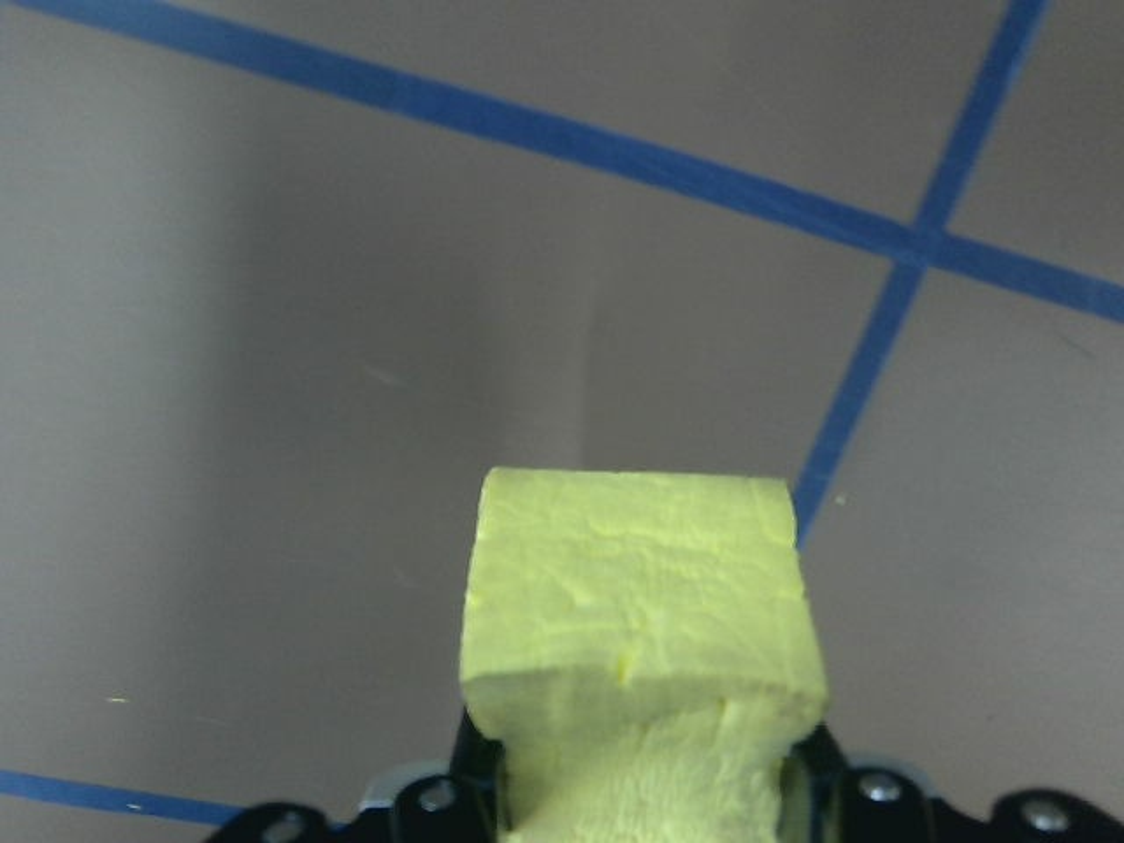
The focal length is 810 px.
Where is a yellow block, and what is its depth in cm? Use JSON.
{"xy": [641, 666], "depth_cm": 13.2}
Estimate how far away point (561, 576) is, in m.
0.145
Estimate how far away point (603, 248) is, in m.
0.216
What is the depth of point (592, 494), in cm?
16.4
